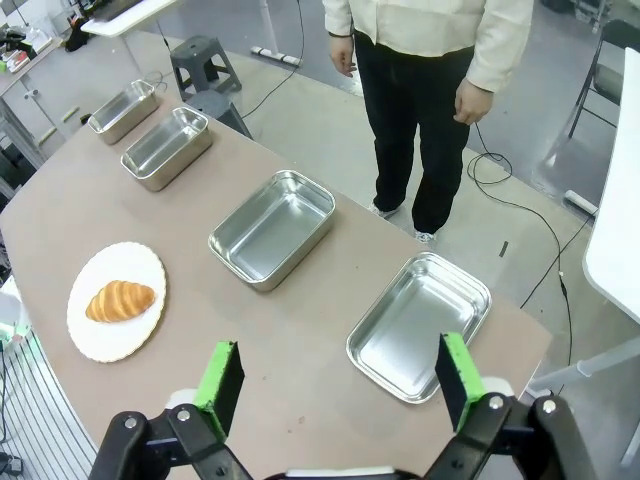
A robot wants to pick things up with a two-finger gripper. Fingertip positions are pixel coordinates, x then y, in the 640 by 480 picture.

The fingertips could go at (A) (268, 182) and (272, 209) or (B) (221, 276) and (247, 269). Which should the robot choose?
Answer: A

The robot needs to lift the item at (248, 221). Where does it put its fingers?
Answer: [[225, 283], [244, 263]]

